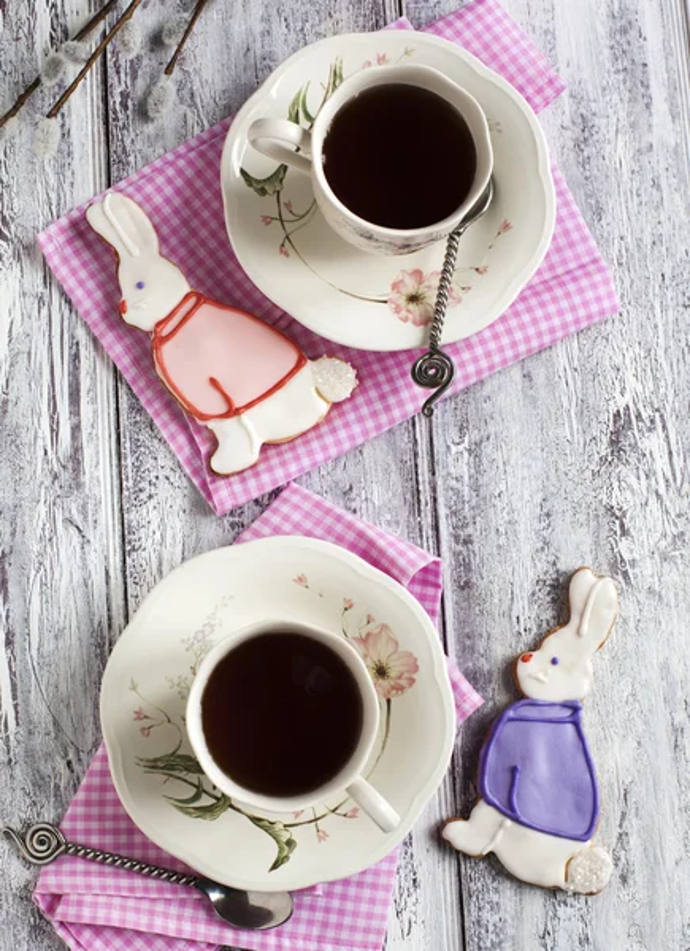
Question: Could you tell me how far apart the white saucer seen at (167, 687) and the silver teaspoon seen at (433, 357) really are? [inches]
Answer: About 7.2 inches.

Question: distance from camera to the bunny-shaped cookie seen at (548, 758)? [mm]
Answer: About 750 millimeters.

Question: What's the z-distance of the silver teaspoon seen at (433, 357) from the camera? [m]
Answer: About 0.736 meters.

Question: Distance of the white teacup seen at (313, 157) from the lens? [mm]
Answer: About 678 millimeters.

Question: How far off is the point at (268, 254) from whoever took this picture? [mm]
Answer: About 716 millimeters.

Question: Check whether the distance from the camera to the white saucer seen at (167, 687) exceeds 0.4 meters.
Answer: Yep.

